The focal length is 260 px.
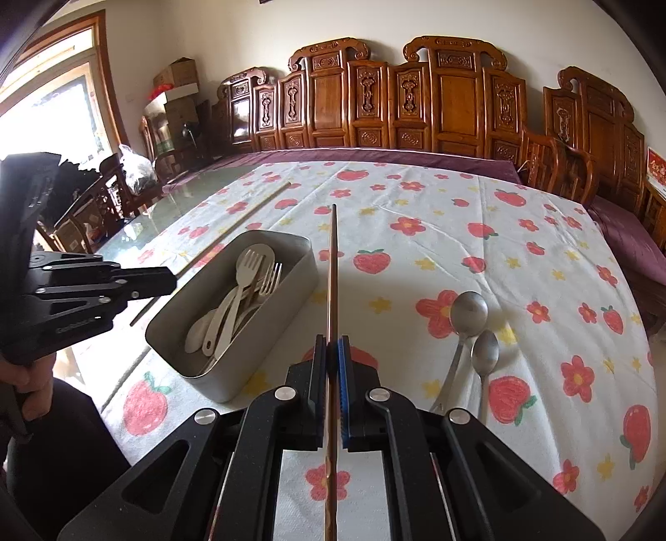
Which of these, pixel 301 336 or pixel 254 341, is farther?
pixel 301 336

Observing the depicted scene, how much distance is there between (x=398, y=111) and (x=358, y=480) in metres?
1.374

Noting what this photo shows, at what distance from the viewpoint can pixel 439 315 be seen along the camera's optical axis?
0.258 meters

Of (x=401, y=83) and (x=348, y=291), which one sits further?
(x=401, y=83)

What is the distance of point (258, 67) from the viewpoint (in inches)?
48.09

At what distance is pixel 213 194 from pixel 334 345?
0.713m

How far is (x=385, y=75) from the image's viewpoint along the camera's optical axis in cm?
97.1

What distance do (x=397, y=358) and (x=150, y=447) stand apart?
27.5 centimetres

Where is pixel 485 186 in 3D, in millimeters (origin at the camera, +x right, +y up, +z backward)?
(355, 218, -486)

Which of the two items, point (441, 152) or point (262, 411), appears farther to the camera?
point (441, 152)

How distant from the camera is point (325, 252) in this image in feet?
1.210

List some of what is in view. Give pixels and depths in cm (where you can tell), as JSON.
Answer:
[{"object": "strawberry-print tablecloth", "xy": [478, 249], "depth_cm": 32.9}, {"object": "window", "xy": [50, 99]}, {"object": "fruit-print tablecloth", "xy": [417, 249], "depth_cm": 34.6}, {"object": "brown chopstick", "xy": [333, 258]}]

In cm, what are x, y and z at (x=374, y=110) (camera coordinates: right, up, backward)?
(22.2, 88.0, -109.6)

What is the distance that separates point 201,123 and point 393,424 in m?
2.333

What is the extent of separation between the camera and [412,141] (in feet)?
3.603

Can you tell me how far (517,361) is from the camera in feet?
0.647

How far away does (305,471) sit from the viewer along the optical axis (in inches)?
6.37

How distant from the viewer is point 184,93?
1.334 m
